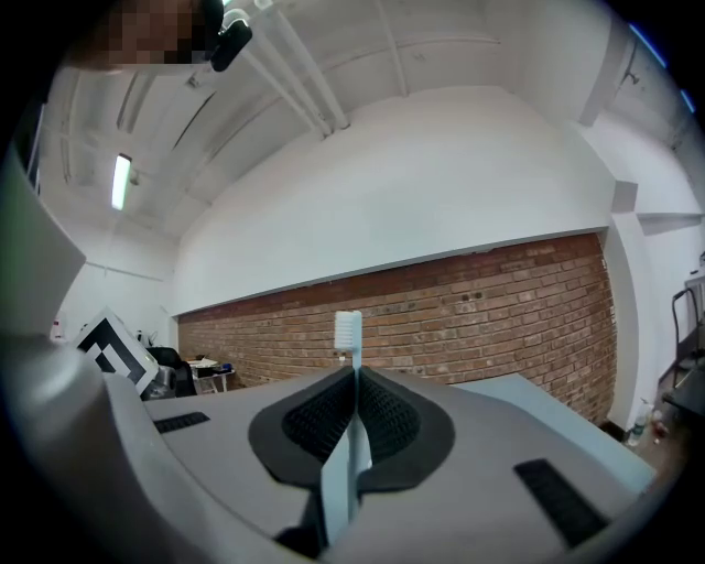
Q1. Which is closest to the camera between pixel (284, 193) and pixel (490, 340)?
[a] pixel (284, 193) [b] pixel (490, 340)
A1. [b] pixel (490, 340)

Q2. Can you estimate how far pixel (284, 193) is from pixel (281, 202)?
[a] 9 cm [b] 4 cm
A2. [a] 9 cm

Q3. Estimate depth: pixel (301, 267).
[a] 1046 cm [b] 488 cm [c] 228 cm [d] 106 cm
A3. [d] 106 cm

Q4. From where this photo was taken, how far away is pixel (281, 202)?
[a] 129 cm [b] 72 cm
A4. [a] 129 cm

Q5. Is pixel (327, 278) in front of pixel (246, 243), as seen from the camera?
[a] No [b] Yes
A5. [b] Yes

Q6. From this vantage point, how far off is pixel (377, 252)?
[a] 88 cm [b] 45 cm
A6. [a] 88 cm

Q7. Checking: how far is pixel (246, 243) from pixel (377, 252)?
[a] 83 cm [b] 192 cm [c] 126 cm
A7. [c] 126 cm

Q8. Length of the straight line joining pixel (327, 278) and pixel (301, 267)?
[a] 38 cm [b] 21 cm
A8. [b] 21 cm

